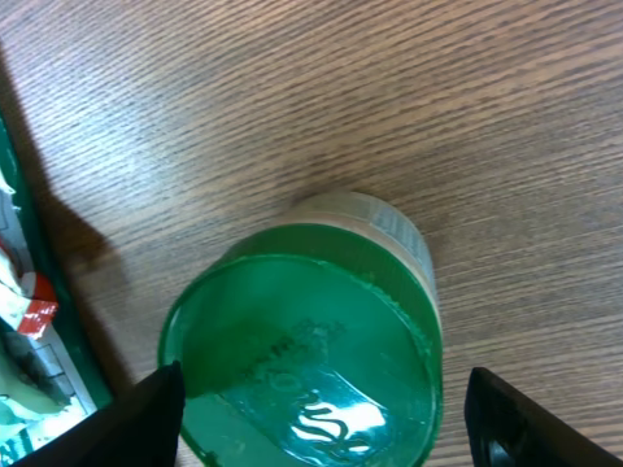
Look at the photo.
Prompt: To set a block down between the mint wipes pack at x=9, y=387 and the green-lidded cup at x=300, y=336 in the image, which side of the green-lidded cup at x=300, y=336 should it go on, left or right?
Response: left

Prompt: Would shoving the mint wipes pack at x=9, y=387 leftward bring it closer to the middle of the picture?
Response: no

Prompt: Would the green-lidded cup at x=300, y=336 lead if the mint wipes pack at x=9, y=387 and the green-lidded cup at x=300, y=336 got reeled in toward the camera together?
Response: yes

